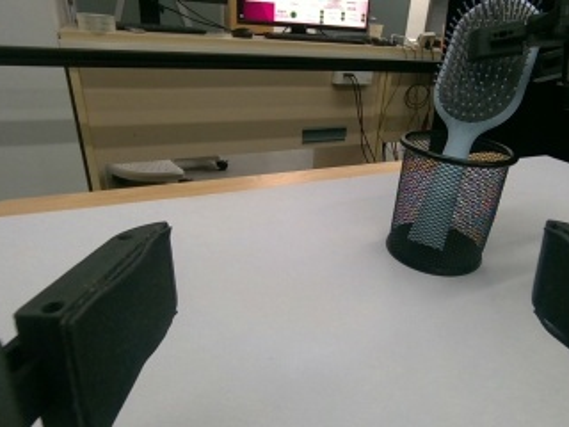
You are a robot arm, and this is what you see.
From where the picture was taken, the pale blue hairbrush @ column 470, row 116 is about 30.6 cm away.
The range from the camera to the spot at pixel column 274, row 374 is 21.3 cm.
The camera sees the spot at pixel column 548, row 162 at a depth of 59.3 cm.
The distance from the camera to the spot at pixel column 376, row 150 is 172.8 cm.
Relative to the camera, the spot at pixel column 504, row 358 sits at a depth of 22.4 cm.
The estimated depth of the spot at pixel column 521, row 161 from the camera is 60.0 cm.
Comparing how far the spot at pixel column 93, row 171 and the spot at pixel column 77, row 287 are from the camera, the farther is the spot at pixel column 93, row 171.
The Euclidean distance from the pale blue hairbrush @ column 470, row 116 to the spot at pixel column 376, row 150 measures 146.1 cm.
